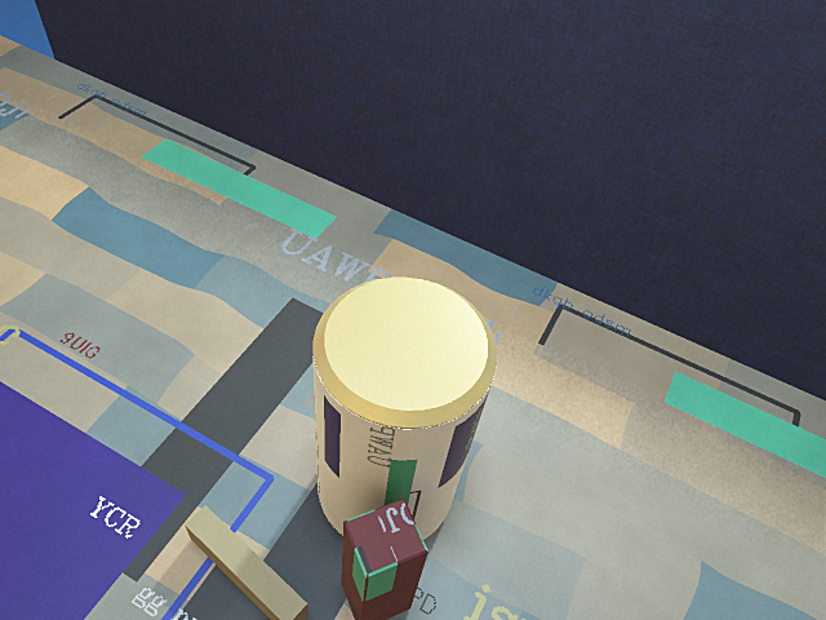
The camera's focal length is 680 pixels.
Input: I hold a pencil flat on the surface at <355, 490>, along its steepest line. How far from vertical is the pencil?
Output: 0 degrees
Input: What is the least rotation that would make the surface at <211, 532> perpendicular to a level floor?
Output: 90 degrees
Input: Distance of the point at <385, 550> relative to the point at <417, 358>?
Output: 0.070 m
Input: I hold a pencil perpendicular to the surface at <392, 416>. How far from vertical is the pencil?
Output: 44 degrees
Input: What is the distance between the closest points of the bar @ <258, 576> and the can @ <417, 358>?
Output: 0.034 m
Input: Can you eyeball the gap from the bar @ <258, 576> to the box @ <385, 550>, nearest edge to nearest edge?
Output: 0.018 m
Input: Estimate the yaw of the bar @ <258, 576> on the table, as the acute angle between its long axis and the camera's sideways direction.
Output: 39 degrees
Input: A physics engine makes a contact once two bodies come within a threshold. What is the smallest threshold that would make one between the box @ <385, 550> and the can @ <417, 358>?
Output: 0.004 m
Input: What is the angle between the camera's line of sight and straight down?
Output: 40 degrees
